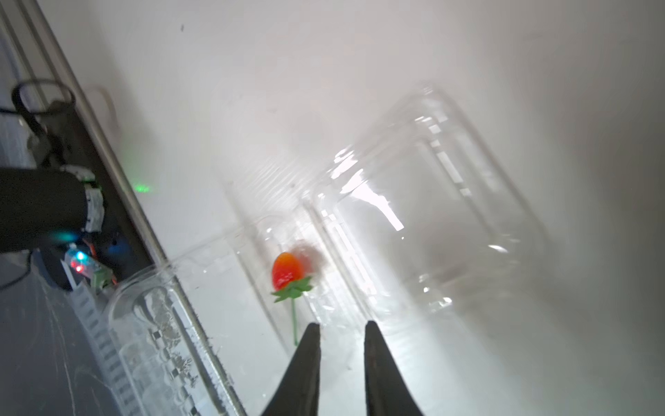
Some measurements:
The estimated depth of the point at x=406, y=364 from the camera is fifteen centimetres.
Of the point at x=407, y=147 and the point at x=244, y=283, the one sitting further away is the point at x=244, y=283.
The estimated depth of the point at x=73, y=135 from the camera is twenty-two centimetres.
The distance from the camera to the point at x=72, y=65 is twenty-three centimetres.
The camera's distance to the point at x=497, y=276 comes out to thirteen centimetres.
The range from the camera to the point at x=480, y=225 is thirteen centimetres.
